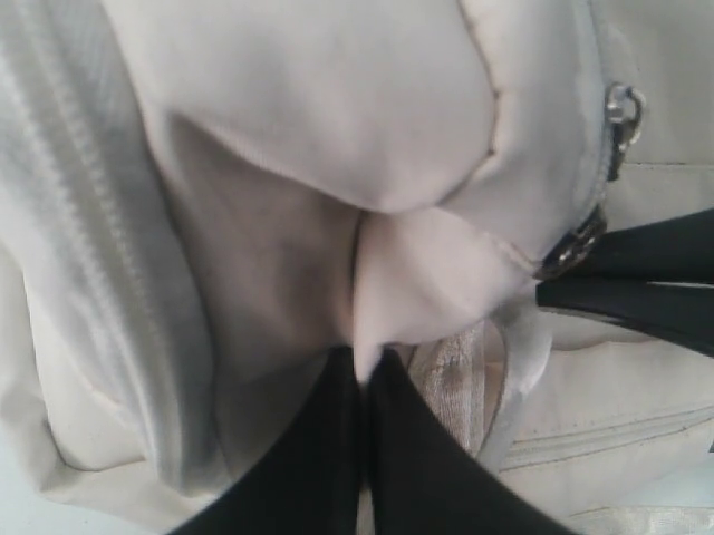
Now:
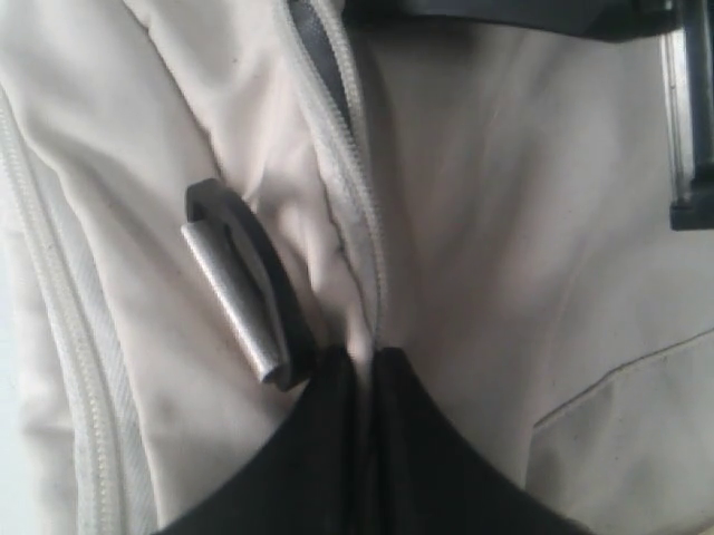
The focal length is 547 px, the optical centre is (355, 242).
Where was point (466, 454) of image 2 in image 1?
on the gripper
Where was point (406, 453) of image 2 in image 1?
on the gripper
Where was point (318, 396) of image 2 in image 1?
on the gripper
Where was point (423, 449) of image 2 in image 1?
on the gripper
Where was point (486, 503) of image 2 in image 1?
on the gripper
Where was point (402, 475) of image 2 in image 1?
on the gripper
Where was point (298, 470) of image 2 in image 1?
on the gripper
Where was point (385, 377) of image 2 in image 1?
on the gripper
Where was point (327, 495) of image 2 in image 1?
on the gripper
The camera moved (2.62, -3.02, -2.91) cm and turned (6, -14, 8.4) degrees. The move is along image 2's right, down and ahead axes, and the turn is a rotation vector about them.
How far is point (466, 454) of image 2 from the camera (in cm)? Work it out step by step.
Match in image 1: it moves with the camera, so can't triangulate
Depth by eye ~ 7.8 cm
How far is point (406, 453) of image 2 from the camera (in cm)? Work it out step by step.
Match in image 1: it moves with the camera, so can't triangulate
Depth by eye ~ 7.7 cm
